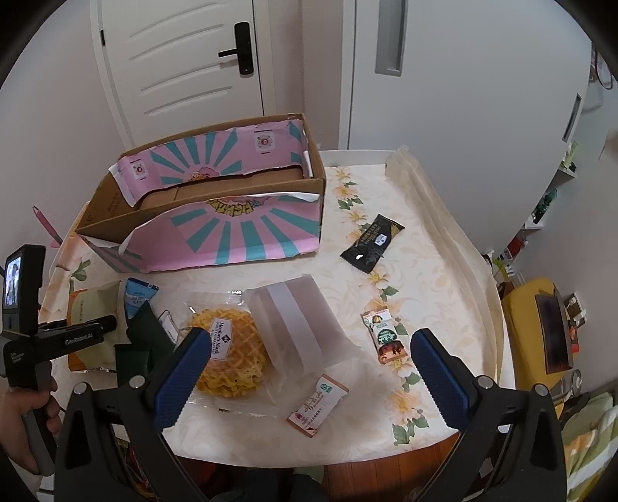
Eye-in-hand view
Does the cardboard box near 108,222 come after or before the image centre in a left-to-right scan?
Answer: Before
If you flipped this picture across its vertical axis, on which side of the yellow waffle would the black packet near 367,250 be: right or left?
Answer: Left
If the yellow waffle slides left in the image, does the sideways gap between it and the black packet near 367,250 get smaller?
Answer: No
